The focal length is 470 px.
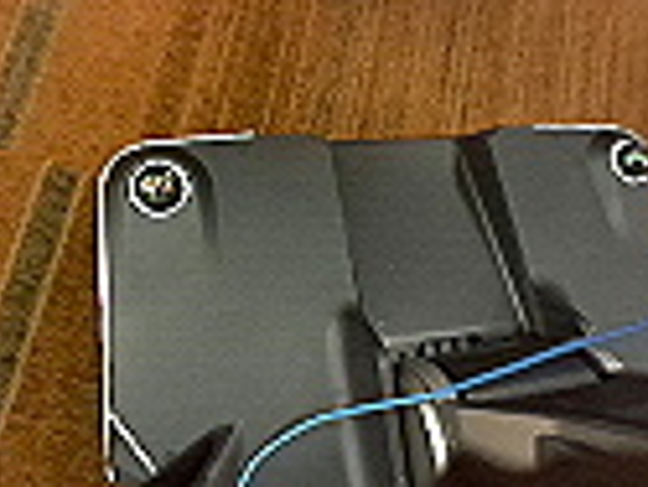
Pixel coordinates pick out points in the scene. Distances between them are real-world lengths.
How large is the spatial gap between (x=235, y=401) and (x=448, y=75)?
0.721 m

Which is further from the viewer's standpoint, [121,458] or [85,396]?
[85,396]

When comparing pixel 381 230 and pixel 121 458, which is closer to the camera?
pixel 121 458

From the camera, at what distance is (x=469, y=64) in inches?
35.10

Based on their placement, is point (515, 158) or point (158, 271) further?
point (515, 158)

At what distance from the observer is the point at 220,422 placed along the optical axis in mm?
394

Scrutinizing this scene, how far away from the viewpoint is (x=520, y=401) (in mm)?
327

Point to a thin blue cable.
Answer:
(505, 370)

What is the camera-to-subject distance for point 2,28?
694 mm

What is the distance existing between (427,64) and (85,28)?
58.3 centimetres

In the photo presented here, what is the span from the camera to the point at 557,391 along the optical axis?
1.121 feet

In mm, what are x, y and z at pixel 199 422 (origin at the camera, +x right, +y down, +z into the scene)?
(-105, 151, 392)

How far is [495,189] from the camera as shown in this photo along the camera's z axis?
1.722ft

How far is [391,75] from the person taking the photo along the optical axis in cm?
84.7

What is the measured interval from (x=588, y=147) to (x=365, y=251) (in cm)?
30.1

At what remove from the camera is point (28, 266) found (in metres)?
0.650

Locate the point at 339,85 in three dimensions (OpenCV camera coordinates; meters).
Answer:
(0.026, -0.275, 0.817)

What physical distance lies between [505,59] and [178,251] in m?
0.776
